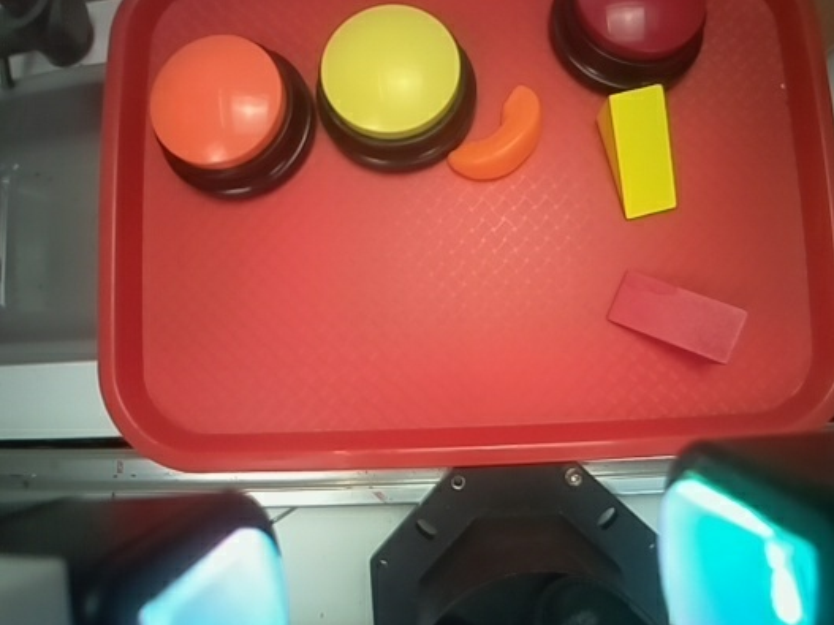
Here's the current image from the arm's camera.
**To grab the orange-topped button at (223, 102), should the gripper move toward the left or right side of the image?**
left

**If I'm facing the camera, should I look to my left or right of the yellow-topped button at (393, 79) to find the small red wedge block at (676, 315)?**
left

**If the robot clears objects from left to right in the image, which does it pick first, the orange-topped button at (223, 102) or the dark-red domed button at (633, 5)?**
the orange-topped button

